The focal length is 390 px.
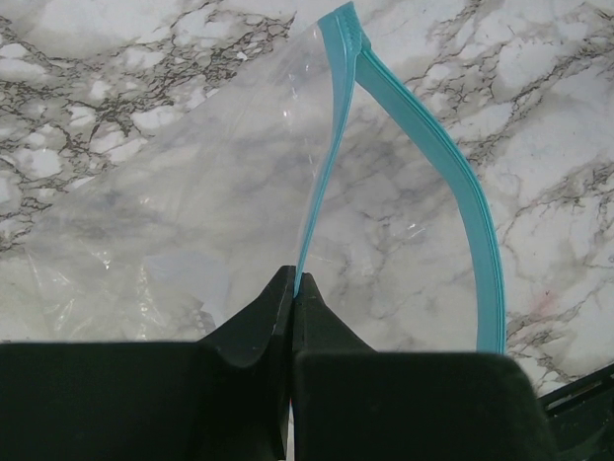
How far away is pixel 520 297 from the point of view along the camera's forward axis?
1.254ft

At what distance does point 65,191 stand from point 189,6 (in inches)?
6.75

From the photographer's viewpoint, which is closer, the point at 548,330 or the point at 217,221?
the point at 217,221

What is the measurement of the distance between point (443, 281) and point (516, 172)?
128 millimetres

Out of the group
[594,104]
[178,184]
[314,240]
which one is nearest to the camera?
[178,184]

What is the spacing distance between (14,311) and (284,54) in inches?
11.51

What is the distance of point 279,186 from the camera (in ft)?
1.069

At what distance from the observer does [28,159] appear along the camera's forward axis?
0.943ft

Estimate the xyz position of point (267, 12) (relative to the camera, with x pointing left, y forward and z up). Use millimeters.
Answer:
(32, 312, 176)

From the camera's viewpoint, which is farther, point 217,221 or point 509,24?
point 509,24

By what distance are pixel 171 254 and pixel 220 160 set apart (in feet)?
0.281

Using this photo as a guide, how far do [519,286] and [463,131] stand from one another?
0.164m

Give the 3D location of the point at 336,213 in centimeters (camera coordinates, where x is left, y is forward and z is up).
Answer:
(-2.5, 33.8, 1.5)

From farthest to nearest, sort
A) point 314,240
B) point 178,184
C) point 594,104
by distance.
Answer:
point 594,104, point 314,240, point 178,184

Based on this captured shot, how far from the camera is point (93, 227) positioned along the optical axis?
11.82 inches

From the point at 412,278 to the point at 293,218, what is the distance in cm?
12.5

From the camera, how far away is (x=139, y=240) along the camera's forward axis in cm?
30.8

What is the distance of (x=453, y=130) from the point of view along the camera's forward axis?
0.352m

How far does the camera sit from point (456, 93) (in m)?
0.350

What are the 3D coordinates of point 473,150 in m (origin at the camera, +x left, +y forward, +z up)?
(-0.155, 0.358, 0.075)

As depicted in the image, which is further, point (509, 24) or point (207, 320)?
point (509, 24)

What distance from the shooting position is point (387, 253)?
35.0 cm

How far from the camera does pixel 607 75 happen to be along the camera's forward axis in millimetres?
380
